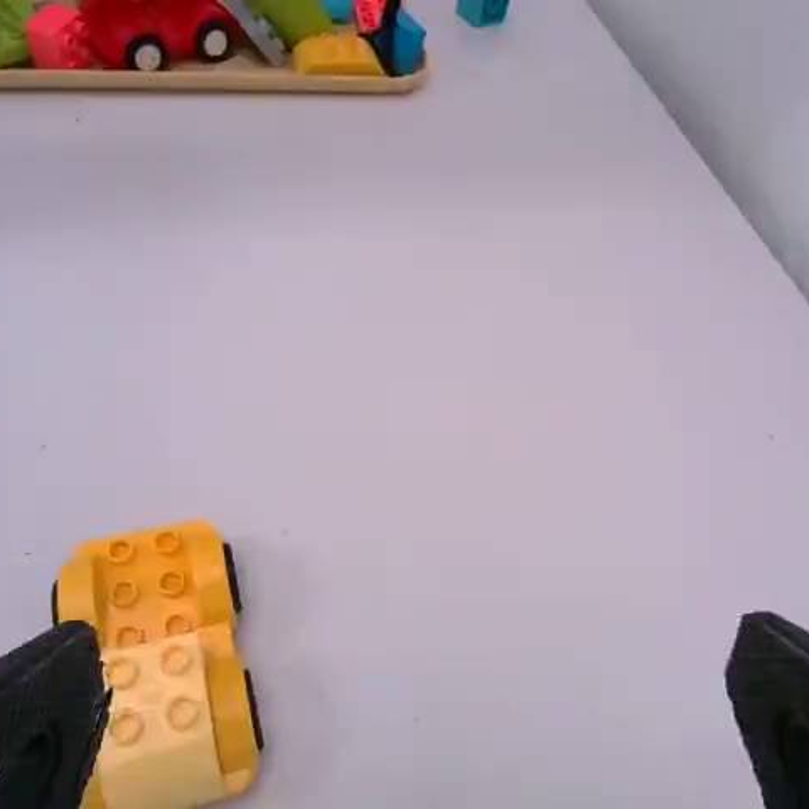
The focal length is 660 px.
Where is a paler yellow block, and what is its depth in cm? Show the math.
Pixel: (329, 54)
Edges: (294, 53), (373, 53)
Apparent span = 373 - 294 = 79 px
Real span ~ 5.4 cm
Depth = focal length * real span / apparent span = 660 * 5.4 / 79 = 45.1 cm
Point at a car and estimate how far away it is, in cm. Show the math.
Pixel: (137, 34)
Edges: (90, 35), (241, 35)
Apparent span = 241 - 90 = 151 px
Real span ~ 9.7 cm
Depth = focal length * real span / apparent span = 660 * 9.7 / 151 = 42.4 cm
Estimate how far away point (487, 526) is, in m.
0.293
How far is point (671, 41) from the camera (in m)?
0.546
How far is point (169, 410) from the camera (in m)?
0.299
